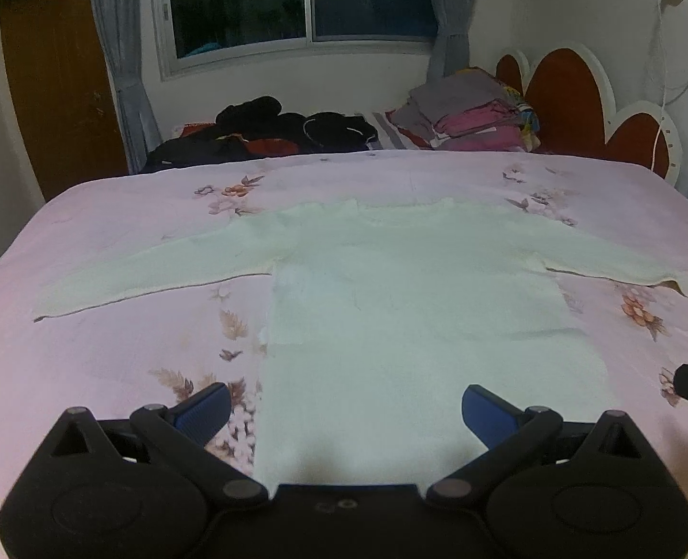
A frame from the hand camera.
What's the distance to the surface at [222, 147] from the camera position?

126.2 cm.

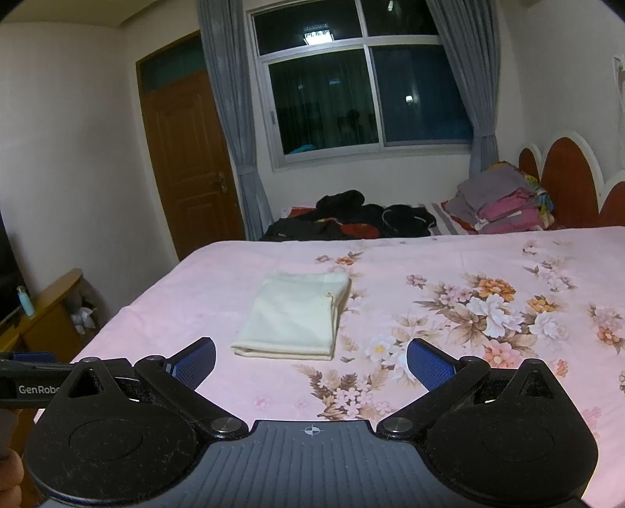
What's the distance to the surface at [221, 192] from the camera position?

238.4 cm.

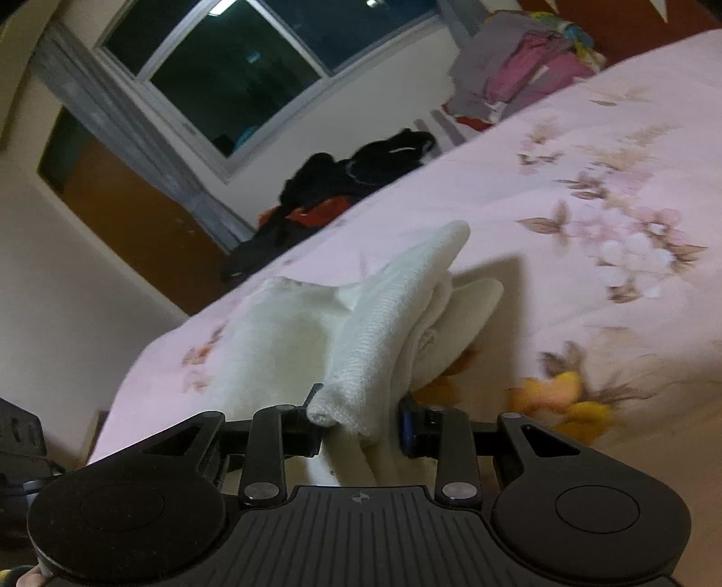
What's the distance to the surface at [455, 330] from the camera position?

17.1 cm.

